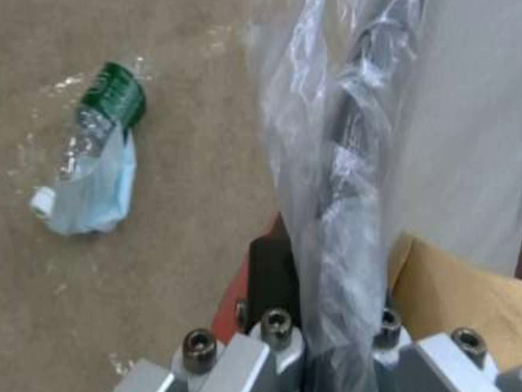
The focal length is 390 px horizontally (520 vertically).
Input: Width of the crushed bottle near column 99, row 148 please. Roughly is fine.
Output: About 76 mm.
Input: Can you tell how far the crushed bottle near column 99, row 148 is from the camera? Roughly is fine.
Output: About 397 mm.
